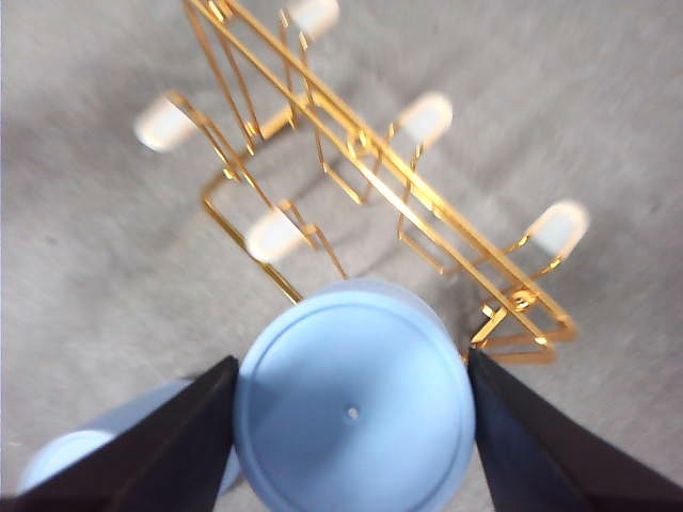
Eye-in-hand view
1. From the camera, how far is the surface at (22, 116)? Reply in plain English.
That's 39 cm.
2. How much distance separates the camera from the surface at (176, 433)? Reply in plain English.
That's 8 cm.
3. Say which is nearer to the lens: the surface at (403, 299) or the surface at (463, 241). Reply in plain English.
The surface at (403, 299) is nearer the lens.
